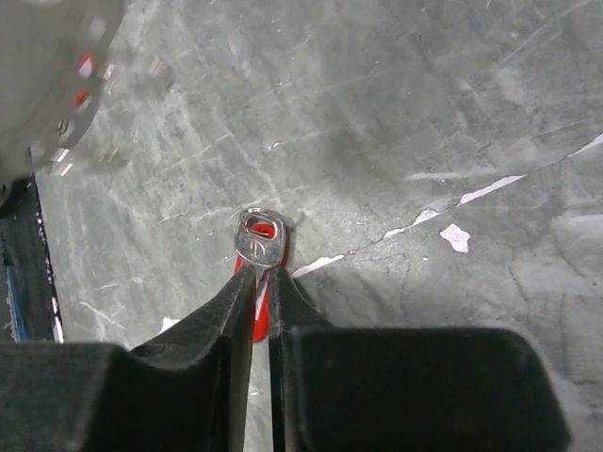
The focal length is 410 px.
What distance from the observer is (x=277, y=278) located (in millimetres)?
128

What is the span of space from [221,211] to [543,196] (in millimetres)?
117

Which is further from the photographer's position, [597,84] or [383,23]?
[383,23]

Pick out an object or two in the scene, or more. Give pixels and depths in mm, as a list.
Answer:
- red-tagged key [261,240]: 158 mm

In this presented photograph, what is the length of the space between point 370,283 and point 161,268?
112 millimetres

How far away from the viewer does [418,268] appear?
0.411ft

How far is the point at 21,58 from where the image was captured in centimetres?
10.3

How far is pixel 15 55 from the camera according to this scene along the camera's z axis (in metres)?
0.10

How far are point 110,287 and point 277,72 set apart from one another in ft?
0.51

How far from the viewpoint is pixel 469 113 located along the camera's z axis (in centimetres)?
11.7

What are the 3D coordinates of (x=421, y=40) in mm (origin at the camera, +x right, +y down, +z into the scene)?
(36, -56, 124)

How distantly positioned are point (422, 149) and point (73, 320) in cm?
24.1

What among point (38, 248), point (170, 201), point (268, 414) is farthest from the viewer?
point (38, 248)

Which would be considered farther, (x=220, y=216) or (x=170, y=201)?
(x=170, y=201)

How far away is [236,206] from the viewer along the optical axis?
0.17 m

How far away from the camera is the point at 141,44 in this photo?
0.682ft

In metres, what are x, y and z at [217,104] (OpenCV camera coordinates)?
(-0.037, -0.052, 0.175)

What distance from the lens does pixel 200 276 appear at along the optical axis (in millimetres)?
182
